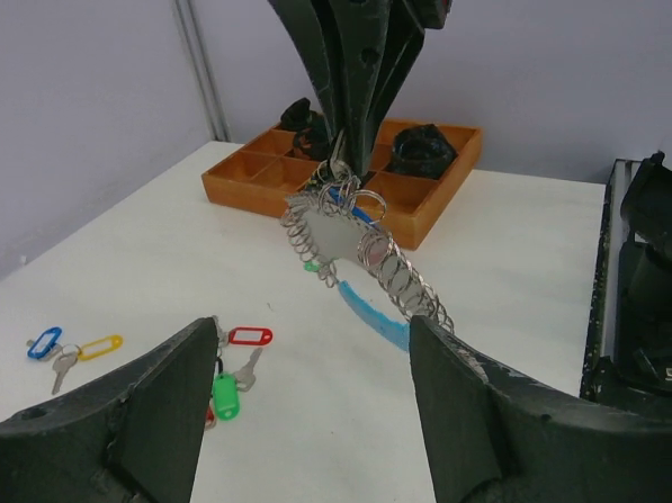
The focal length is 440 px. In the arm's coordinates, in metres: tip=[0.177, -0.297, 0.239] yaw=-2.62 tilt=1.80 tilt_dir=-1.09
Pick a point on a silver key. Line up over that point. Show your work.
Silver key: at (245, 377)
Spot straight below the gripper: below the image
Offset right in the image ≈ -0.098 m
Offset up in the image ≈ 0.164 m
Image right, in the arm's axes = (cos(yaw), sin(yaw)) = (cos(-2.62), sin(-2.62)) = (-0.867, -0.498)
Image up, in the arm's axes = (-sin(yaw), cos(yaw)) = (0.498, -0.867)
Move = offset right · image right + offset up · image up = -0.098 · (-0.867, -0.498) + 0.164 · (0.498, -0.867) = (0.167, -0.093) m
New position = tip + move = (0.177, -0.297) + (0.167, -0.093) = (0.344, -0.390) m
Length of the move = √(0.167² + (-0.093)²) = 0.191 m
Lined up before moving (within 0.02 m)? 0.191 ≥ 0.02, so no
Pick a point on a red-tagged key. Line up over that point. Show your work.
Red-tagged key: at (242, 334)
Spot straight below the gripper: below the image
Offset right in the image ≈ -0.109 m
Offset up in the image ≈ 0.221 m
Image right, in the arm's axes = (cos(yaw), sin(yaw)) = (cos(-2.62), sin(-2.62)) = (-0.867, -0.498)
Image up, in the arm's axes = (-sin(yaw), cos(yaw)) = (0.498, -0.867)
Move = offset right · image right + offset up · image up = -0.109 · (-0.867, -0.498) + 0.221 · (0.498, -0.867) = (0.205, -0.137) m
New position = tip + move = (0.177, -0.297) + (0.205, -0.137) = (0.382, -0.434) m
Length of the move = √(0.205² + (-0.137)²) = 0.247 m
Lined up before moving (within 0.02 m)? 0.247 ≥ 0.02, so no
